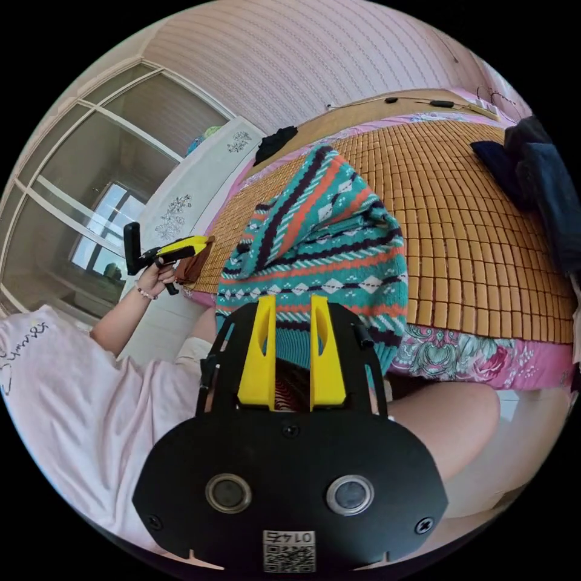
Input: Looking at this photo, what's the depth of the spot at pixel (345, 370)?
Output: Roughly 2.7 inches from the viewpoint.
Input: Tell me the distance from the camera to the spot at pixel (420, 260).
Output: Somewhere near 9.6 inches.
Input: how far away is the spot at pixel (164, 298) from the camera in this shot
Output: It's roughly 44.8 inches from the lens.
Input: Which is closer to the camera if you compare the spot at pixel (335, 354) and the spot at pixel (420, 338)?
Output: The spot at pixel (335, 354) sits closer.
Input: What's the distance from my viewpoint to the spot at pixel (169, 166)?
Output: It's roughly 38.1 inches from the lens.
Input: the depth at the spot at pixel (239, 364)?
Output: 2.8 inches or so.
